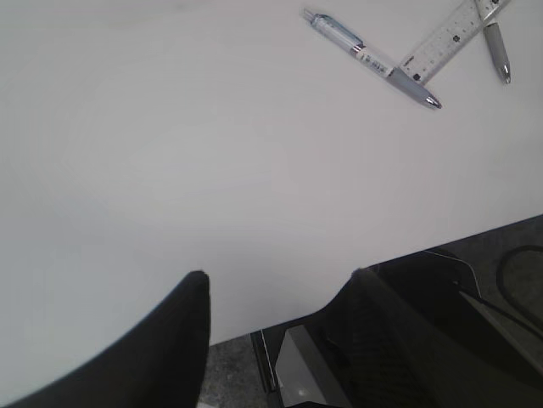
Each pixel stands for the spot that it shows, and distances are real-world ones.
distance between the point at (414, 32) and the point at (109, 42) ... 10.6 inches
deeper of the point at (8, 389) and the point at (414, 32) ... the point at (414, 32)
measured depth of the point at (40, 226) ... 13.4 inches
